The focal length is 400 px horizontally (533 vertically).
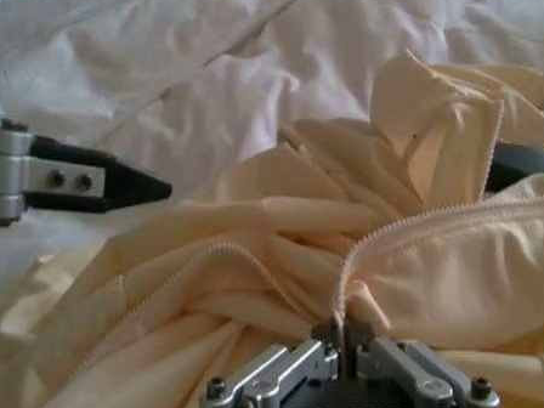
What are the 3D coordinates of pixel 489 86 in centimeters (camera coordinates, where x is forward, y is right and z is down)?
(39.8, 23.3, -9.4)

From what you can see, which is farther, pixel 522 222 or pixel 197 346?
pixel 197 346

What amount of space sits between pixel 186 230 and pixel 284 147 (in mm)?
115

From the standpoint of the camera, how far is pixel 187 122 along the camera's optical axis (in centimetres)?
50.7

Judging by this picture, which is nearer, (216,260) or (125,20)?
(216,260)

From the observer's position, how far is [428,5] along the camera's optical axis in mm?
571

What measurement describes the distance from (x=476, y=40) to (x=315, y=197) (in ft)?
1.062

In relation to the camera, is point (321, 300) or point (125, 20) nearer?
point (321, 300)

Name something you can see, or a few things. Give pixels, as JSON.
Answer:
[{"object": "clothes hanger", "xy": [523, 164]}]

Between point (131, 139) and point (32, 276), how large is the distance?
7.78 inches

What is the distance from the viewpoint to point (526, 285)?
0.215 m

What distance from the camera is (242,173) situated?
38.7 centimetres

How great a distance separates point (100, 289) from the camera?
0.299 metres

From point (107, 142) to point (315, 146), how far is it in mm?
299

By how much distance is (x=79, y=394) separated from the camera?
9.91 inches

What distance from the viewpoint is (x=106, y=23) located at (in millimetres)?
630

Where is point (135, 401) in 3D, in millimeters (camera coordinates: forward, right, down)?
(254, -84, 92)

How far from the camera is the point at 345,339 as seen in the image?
0.179m
